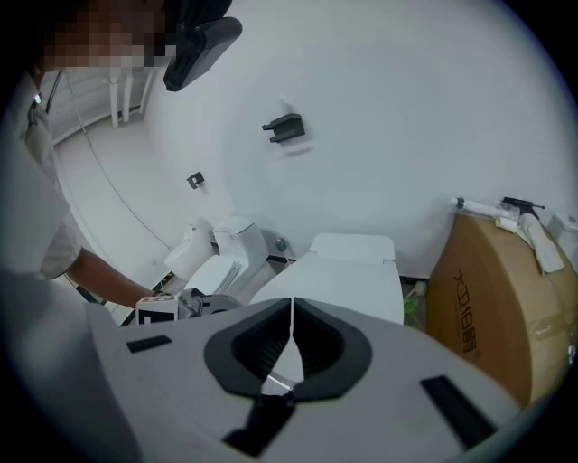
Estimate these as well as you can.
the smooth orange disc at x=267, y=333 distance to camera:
Not in frame
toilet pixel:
x=352, y=272
